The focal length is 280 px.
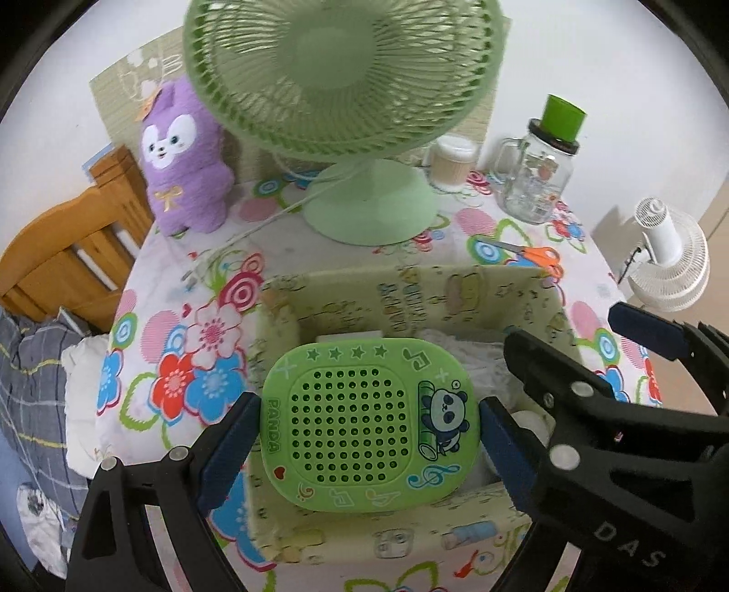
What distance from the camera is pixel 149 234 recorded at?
1.077 ft

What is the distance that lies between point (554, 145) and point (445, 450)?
1.125ft

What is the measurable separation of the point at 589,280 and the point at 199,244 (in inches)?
20.83

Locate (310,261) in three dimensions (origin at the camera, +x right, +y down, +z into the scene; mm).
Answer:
(-63, -62, 295)

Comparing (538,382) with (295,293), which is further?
(295,293)

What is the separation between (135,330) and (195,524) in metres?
0.32

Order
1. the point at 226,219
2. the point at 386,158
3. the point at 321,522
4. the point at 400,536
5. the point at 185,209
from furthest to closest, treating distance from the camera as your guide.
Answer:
1. the point at 386,158
2. the point at 226,219
3. the point at 185,209
4. the point at 321,522
5. the point at 400,536

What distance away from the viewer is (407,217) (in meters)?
0.31

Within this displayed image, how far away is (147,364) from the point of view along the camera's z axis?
0.23m

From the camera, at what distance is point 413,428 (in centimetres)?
10.3

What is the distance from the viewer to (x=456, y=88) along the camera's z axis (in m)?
0.13

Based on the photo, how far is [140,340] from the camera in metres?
0.24

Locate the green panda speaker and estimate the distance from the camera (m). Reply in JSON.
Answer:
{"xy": [370, 424], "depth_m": 0.104}

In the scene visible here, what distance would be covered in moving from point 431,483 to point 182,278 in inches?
12.07

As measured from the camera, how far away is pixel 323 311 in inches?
7.26

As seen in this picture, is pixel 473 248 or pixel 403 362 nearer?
pixel 403 362

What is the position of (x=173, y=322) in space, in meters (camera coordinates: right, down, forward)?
(-0.215, 0.005, 0.256)

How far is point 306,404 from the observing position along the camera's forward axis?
10.8 centimetres
